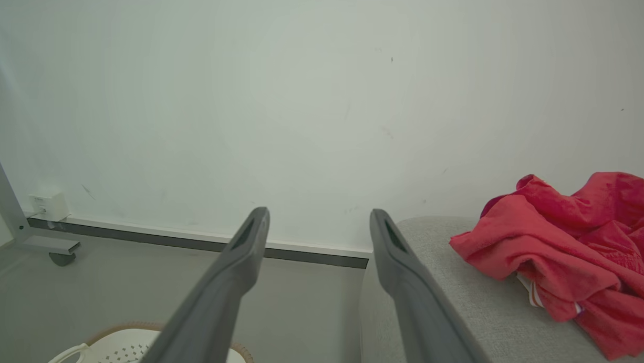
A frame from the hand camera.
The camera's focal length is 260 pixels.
Along the viewing direction, how far away is the spot at (285, 167)? Answer: 698 millimeters.
depth of the spot at (608, 181) Answer: 288 millimeters.
Depth reading at the spot at (355, 21)? Answer: 560 millimeters.
The spot at (532, 3) — depth? Answer: 508 millimeters.
Could you estimate how far the spot at (358, 79) is from the camera? Answer: 601 millimeters.
